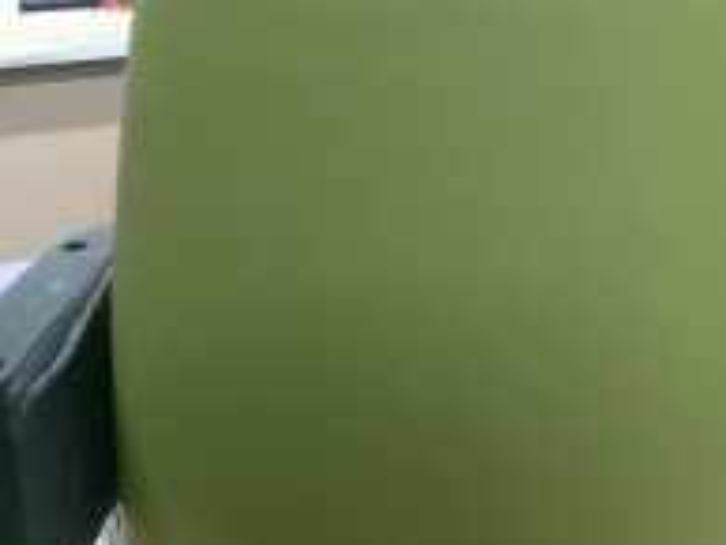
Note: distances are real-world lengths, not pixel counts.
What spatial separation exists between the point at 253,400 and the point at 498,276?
0.073 feet

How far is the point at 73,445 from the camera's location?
79 mm

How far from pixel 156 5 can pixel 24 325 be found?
0.034 m

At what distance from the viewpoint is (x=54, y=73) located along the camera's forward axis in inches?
53.68

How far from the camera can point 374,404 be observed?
0.214 feet

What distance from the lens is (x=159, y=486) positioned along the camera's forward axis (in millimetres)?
73

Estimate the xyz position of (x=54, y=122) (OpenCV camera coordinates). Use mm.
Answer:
(-533, -261, 1397)

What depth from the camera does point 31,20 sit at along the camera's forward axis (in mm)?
1407

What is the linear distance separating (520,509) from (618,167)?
0.092 ft

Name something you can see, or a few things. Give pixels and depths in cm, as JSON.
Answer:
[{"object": "bottle", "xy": [460, 189], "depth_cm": 6.1}]

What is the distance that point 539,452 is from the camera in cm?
6.5

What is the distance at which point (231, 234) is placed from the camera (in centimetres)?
6.5

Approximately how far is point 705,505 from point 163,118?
54 millimetres

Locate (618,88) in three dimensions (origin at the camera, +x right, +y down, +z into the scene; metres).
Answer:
(0.019, -0.014, 0.060)

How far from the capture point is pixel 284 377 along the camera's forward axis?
6.6cm
